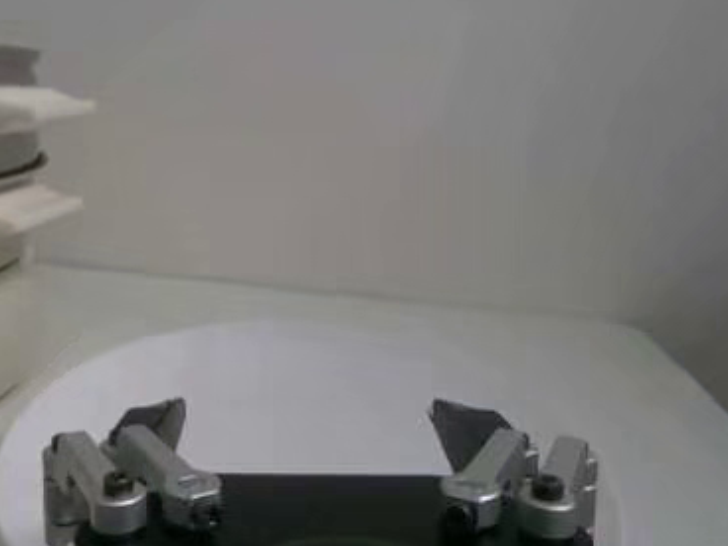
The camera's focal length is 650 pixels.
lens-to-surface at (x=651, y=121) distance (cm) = 60.0
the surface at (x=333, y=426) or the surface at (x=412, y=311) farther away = surface at (x=412, y=311)
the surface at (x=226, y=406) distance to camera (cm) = 41.6
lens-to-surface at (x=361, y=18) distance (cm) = 57.9
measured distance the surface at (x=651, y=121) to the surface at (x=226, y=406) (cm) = 44.5
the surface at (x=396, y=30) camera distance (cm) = 58.2
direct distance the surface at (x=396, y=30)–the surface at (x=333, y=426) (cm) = 35.9
